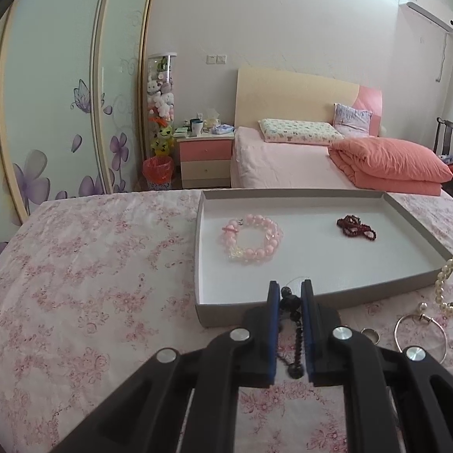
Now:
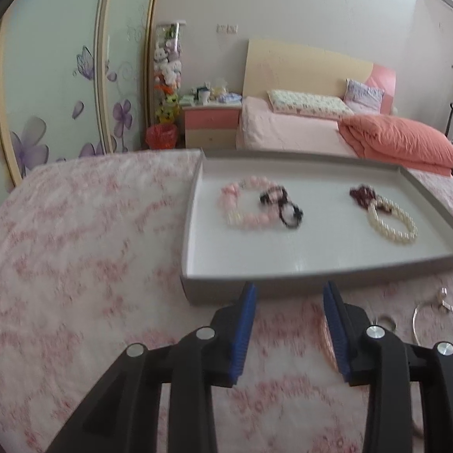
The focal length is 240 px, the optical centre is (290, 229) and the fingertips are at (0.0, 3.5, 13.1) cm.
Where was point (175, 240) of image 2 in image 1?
[185, 274]
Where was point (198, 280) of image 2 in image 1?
[209, 307]
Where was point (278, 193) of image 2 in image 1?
[272, 229]
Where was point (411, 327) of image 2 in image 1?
[393, 338]
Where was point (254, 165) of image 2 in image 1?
[250, 202]
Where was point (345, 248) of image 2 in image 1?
[333, 273]
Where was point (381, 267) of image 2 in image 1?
[364, 287]
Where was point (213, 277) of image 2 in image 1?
[221, 305]
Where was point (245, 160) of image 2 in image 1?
[242, 198]
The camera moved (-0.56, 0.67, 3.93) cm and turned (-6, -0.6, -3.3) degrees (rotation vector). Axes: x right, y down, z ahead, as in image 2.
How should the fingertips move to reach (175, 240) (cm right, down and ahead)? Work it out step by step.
Match in image 1: (185, 274)
Lens distortion: significant, but it mostly cancels in the depth
Without the rotation = (185, 274) rotated by (6, 0.6, 3.3) degrees = (188, 242)
Shift in x = 188 - 175 = 13 px
Pixels from centre = 188 - 290 = -102 px
Depth = (focal length * move right - pixels from centre * move ahead) / shift = (240 * (-0.56) - (-102) * 3.93) / 13 = (-134.4 - (-400.86)) / 13 = 266.46 / 13 = 20.5 cm
Right of the camera: about -10.7 cm
Down from the camera: about 1.0 cm
Offset = (right, down, depth) - fingertips = (-10.7, 1.0, 20.5) - (0.0, 3.5, 13.1) = (-10.7, -2.5, 7.4) cm
Would the fingertips close on that exact spot? no
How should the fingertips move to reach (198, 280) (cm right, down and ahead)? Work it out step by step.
Match in image 1: (209, 307)
Lens distortion: too large to triangulate
Depth: about 14.9 cm
Right of the camera: about -6.1 cm
Down from the camera: about 3.4 cm
Offset = (right, down, depth) - fingertips = (-6.1, 3.4, 14.9) - (0.0, 3.5, 13.1) = (-6.1, -0.1, 1.8) cm
Would the fingertips close on that exact spot? no
